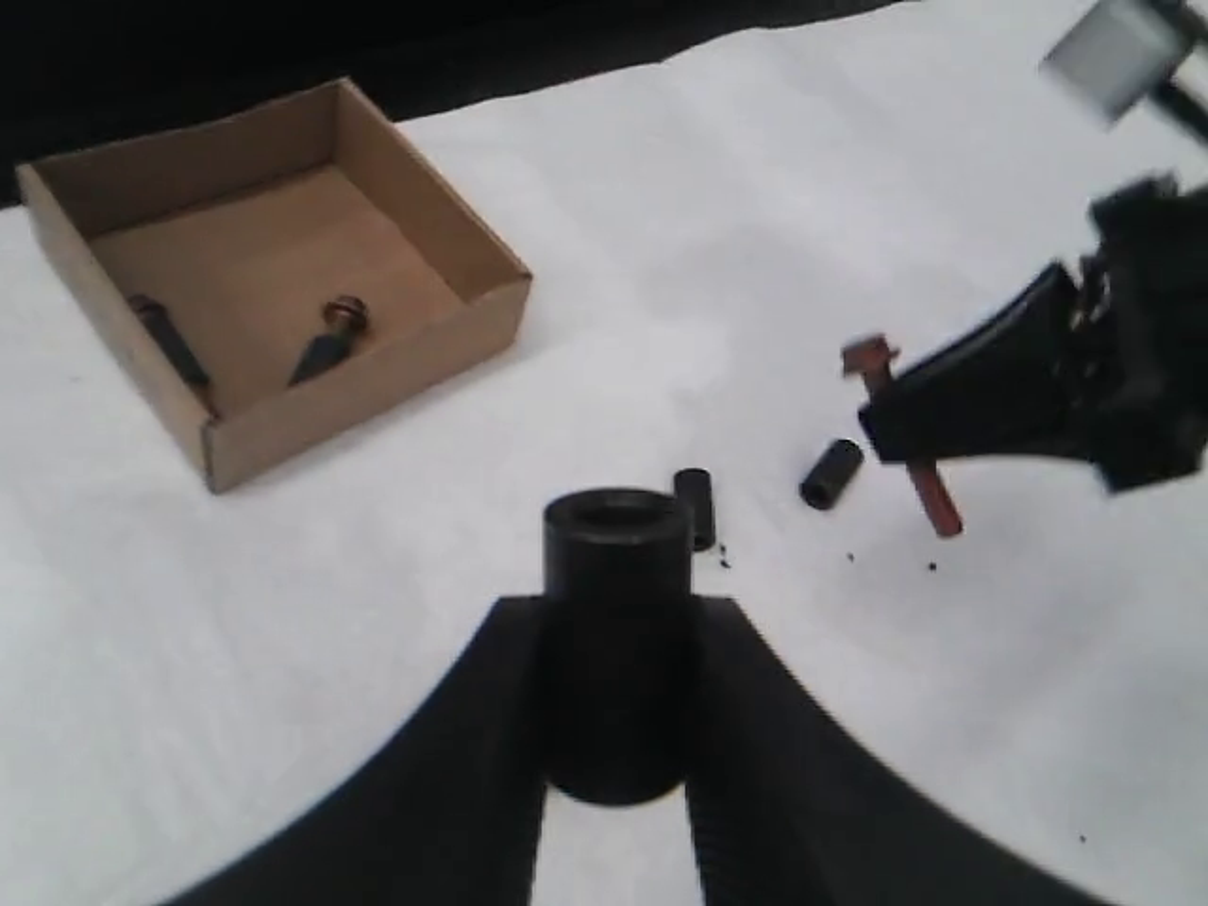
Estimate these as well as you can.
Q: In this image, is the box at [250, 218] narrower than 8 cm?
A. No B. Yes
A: A.
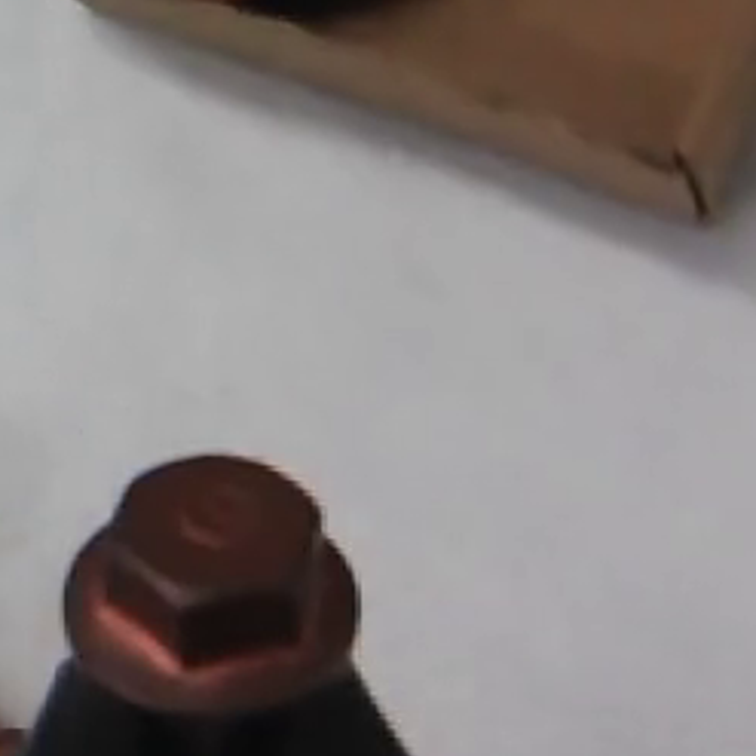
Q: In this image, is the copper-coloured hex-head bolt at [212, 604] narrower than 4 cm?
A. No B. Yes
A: B.
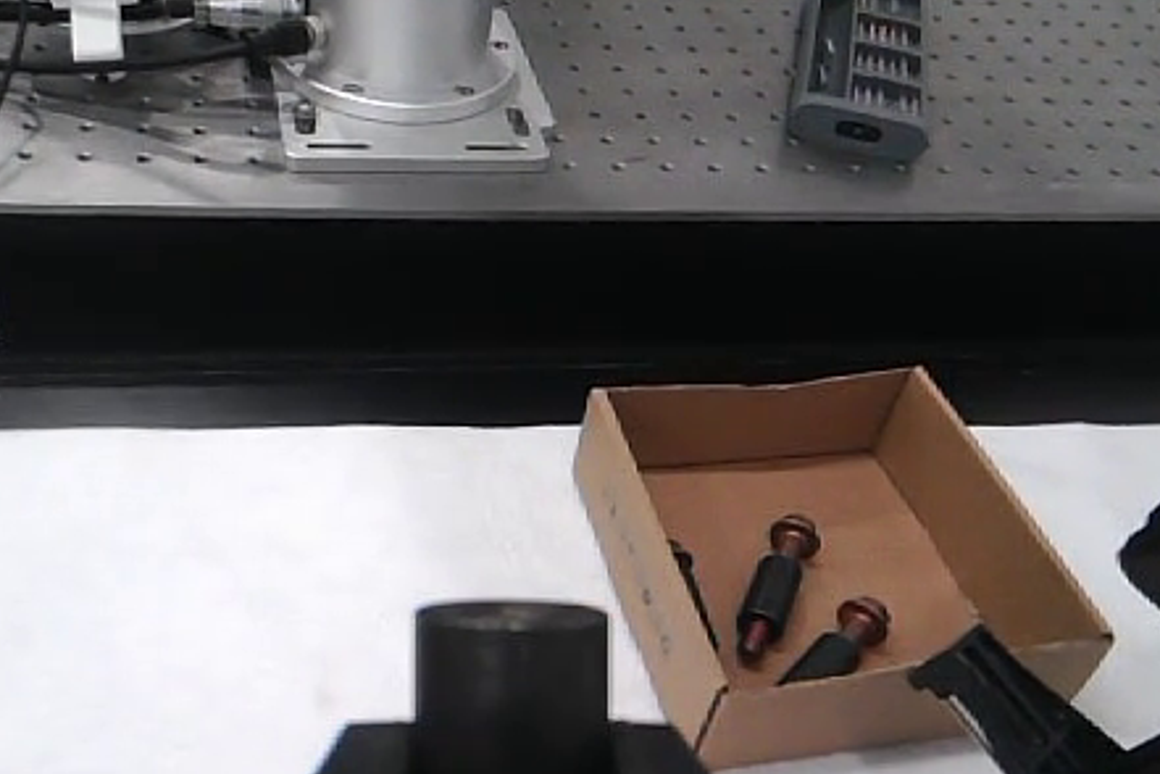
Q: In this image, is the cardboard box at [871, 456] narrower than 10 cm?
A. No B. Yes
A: A.
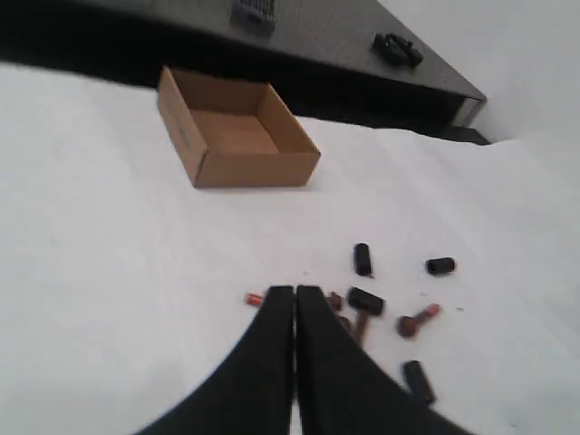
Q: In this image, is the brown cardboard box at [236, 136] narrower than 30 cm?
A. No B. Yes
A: B.
